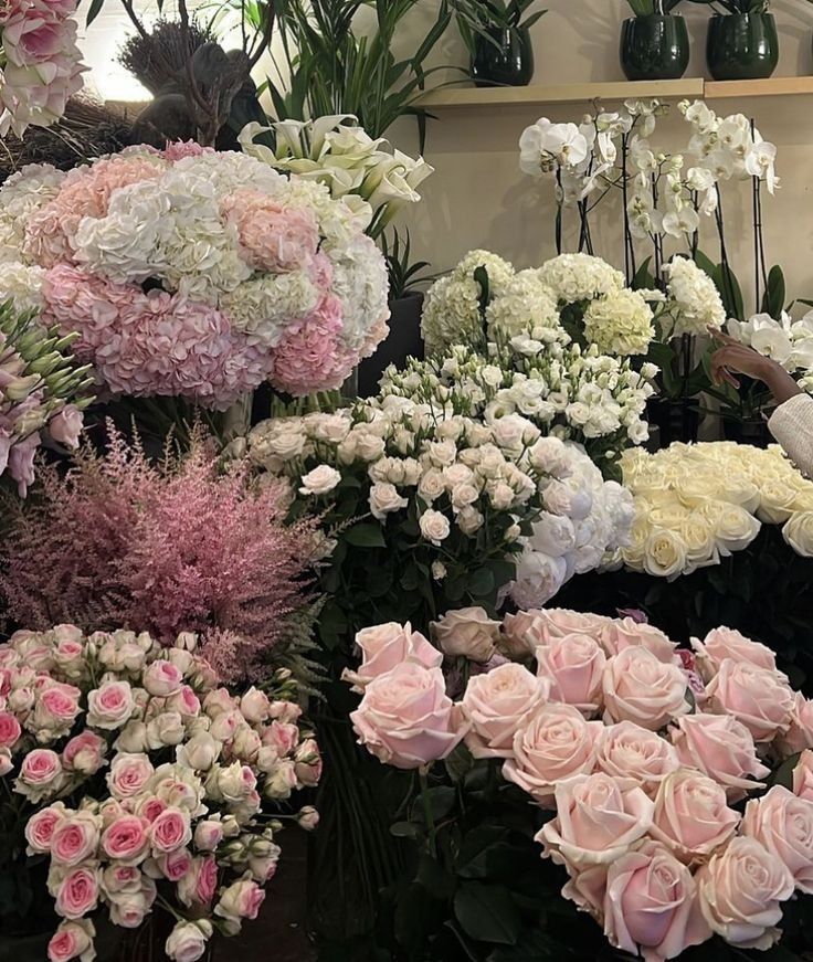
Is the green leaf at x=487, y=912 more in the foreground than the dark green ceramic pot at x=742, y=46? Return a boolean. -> true
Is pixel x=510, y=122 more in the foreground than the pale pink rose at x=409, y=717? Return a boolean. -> false
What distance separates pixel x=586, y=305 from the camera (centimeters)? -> approx. 233.1 cm
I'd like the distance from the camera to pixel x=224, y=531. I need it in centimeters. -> approx. 127.8 cm
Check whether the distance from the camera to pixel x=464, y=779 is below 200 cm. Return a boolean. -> true
